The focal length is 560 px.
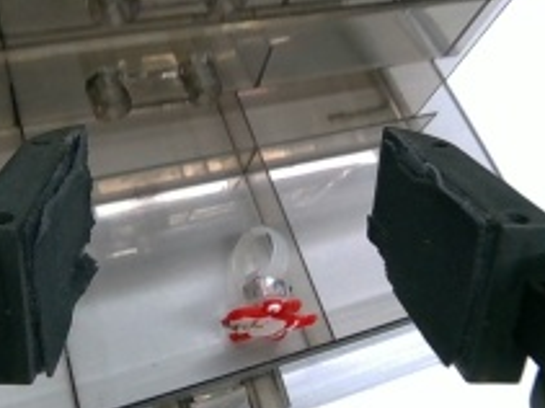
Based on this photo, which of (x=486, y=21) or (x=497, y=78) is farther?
(x=497, y=78)

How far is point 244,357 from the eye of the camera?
17.1 centimetres

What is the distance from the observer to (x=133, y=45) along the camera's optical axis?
0.13m

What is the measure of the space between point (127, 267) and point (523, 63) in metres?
0.20

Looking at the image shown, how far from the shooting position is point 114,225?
6.99 inches

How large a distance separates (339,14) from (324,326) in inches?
3.72

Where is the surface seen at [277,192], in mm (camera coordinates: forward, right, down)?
(199, 1, -4)

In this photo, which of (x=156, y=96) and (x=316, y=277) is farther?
(x=316, y=277)

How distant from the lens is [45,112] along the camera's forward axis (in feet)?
0.47

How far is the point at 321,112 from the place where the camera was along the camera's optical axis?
0.22 m

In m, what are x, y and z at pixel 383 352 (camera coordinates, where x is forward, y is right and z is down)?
(0.186, 0.034, 0.046)

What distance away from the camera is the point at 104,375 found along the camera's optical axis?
0.16 m

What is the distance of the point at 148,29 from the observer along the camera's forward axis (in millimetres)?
131

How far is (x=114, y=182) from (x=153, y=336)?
0.05 m

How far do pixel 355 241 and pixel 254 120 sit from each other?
57 millimetres

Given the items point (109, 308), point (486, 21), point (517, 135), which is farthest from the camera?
point (517, 135)

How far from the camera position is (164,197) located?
0.19 meters

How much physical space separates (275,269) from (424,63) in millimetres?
92

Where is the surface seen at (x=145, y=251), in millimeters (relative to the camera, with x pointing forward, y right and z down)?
(177, -41, 15)

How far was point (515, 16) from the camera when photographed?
28.4 centimetres

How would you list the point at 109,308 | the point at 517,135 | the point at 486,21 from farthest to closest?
1. the point at 517,135
2. the point at 486,21
3. the point at 109,308

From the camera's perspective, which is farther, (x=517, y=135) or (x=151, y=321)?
(x=517, y=135)
